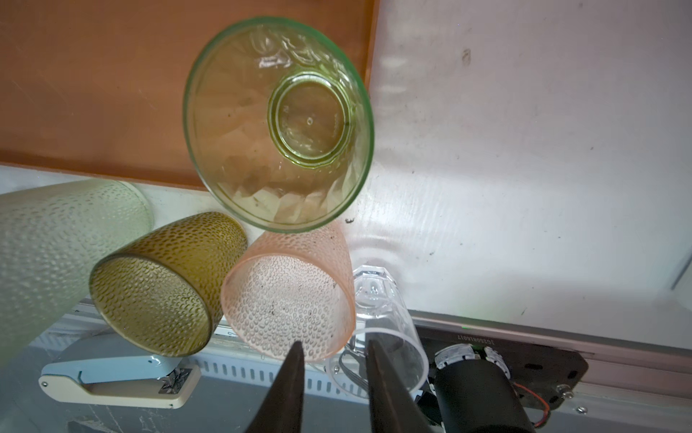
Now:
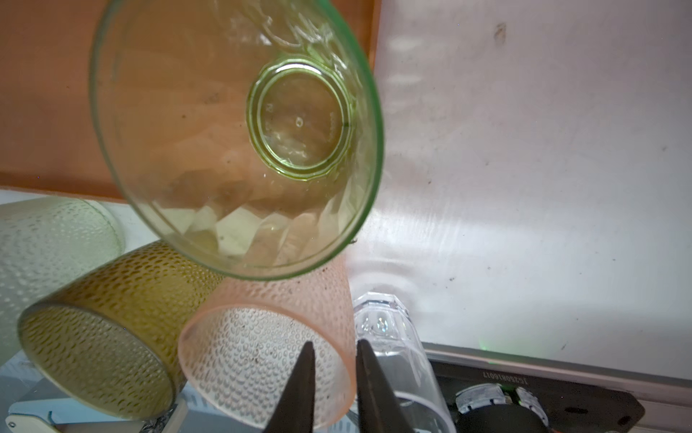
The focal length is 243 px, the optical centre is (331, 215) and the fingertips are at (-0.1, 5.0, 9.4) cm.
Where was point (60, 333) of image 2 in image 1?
[125, 279]
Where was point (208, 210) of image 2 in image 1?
[244, 187]
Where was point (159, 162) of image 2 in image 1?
[214, 148]
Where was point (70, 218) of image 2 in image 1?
[114, 196]
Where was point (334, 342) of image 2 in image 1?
[341, 283]
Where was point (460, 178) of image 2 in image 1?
[437, 169]
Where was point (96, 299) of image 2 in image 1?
[156, 253]
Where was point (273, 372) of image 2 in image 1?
[286, 322]
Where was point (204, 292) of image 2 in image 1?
[229, 258]
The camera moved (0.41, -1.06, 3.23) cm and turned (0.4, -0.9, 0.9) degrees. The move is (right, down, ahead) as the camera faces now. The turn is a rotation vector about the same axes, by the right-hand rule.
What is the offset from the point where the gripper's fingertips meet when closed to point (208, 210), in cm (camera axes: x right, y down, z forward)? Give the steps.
Same point in image 1: (244, 187)
Lens distortion: small
With the camera's turn undone = (244, 187) rotated by (-0.4, 0.9, -0.9) degrees = (248, 190)
Shift in x = 248 − 208 = 40 px
Pixels from centre = 248 − 331 = -83 px
Depth = (focal length × move right − pixels from centre × move ahead) / shift = (243 × 0.41 − (-83) × 3.23) / 40 = (99.63 − (-268.09)) / 40 = 367.72 / 40 = 9.2 cm
Right of the camera = (x − centre x) × depth / focal length = (208 − 331) × 9.2 / 243 = -4.7 cm
Down from the camera = (y − centre y) × depth / focal length = (210 − 215) × 9.2 / 243 = -0.2 cm
From the fingertips = (right, down, depth) − fingertips = (-4.7, -0.2, 9.2) − (-0.1, 5.0, 9.4) = (-4.6, -5.2, -0.2) cm
Would closing now pinch that exact spot? no
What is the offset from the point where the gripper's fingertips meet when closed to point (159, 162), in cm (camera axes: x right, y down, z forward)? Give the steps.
Same point in image 1: (214, 148)
Lens distortion: small
With the camera's turn undone = (214, 148) rotated by (-0.4, 0.9, -0.9) degrees = (218, 152)
Shift in x = 218 − 159 = 59 px
Pixels from centre = 218 − 331 = -113 px
Depth = (focal length × move right − pixels from centre × move ahead) / shift = (243 × 0.41 − (-113) × 3.23) / 59 = (99.63 − (-364.99)) / 59 = 464.62 / 59 = 7.9 cm
Right of the camera = (x − centre x) × depth / focal length = (159 − 331) × 7.9 / 243 = -5.6 cm
Down from the camera = (y − centre y) × depth / focal length = (162 − 215) × 7.9 / 243 = -1.7 cm
From the fingertips = (right, down, depth) − fingertips = (-5.6, -1.7, 7.9) − (-0.1, 5.0, 9.4) = (-5.5, -6.7, -1.5) cm
Would closing now pinch that exact spot? no
